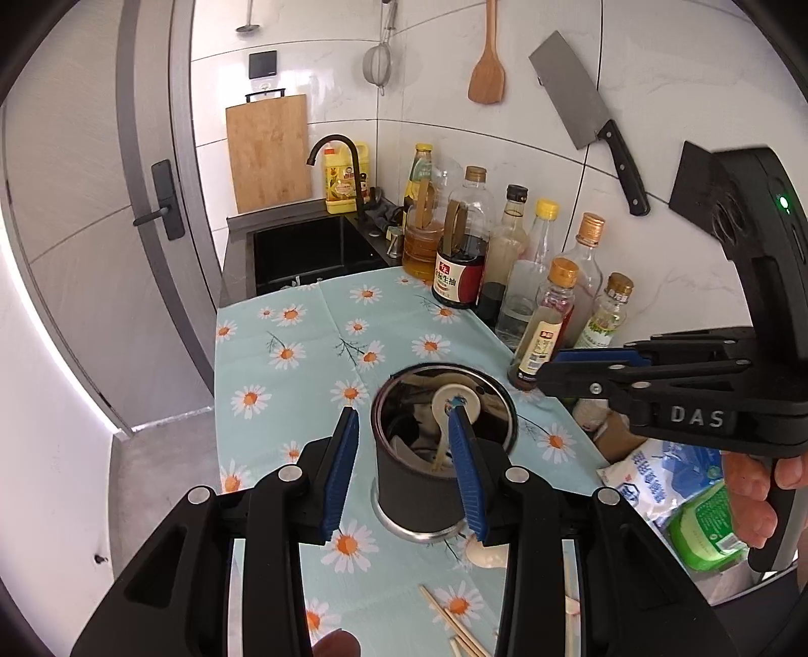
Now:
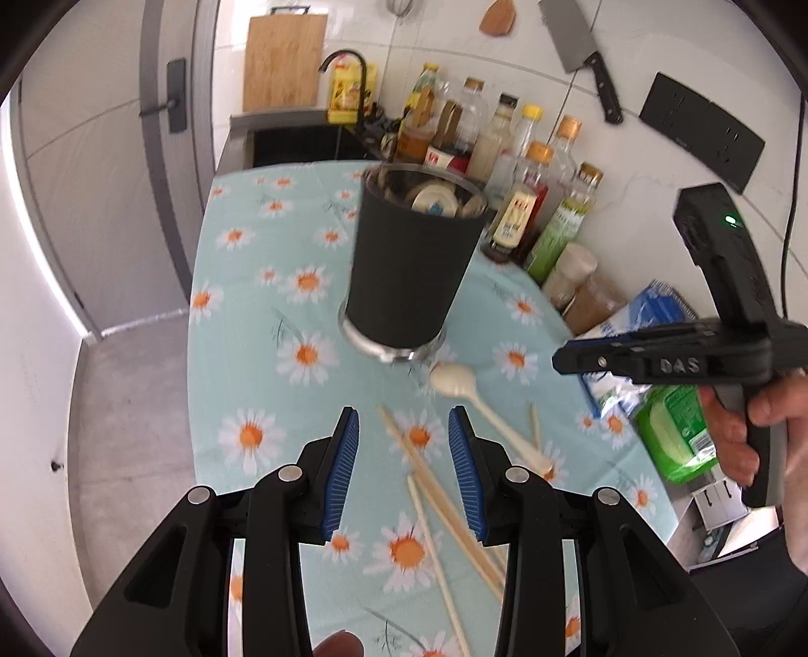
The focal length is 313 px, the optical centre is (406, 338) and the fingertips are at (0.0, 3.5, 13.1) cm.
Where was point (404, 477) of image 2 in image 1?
[447, 641]
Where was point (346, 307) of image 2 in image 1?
[377, 489]
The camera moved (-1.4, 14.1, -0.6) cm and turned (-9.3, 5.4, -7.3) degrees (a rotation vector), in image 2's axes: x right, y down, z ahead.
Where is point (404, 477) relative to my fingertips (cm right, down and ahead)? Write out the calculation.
Match in image 1: (447, 641)
Lens distortion: too large to triangulate
Depth ≈ 24.3 cm
Right of the camera ≈ -0.2 cm
Down from the camera ≈ 11.7 cm
Offset = (right, down, depth) − fingertips = (-0.2, 11.7, 24.3) − (0.0, 3.5, 13.1) = (-0.2, 8.2, 11.2) cm
If I closed now, would that point be between the fingertips? no
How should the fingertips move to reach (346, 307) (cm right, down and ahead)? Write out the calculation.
Match in image 1: (377, 489)
Lens distortion: too large to triangulate
Depth ≈ 31.7 cm
Right of the camera = (x − centre x) × depth ÷ focal length = (346 − 406) × 31.7 ÷ 313 = -6.1 cm
Down from the camera = (y − centre y) × depth ÷ focal length = (307 − 338) × 31.7 ÷ 313 = -3.1 cm
Offset = (right, down, depth) − fingertips = (-6.1, -3.1, 31.7) − (0.0, 3.5, 13.1) = (-6.1, -6.6, 18.6) cm
If I closed now, would that point be between the fingertips? no
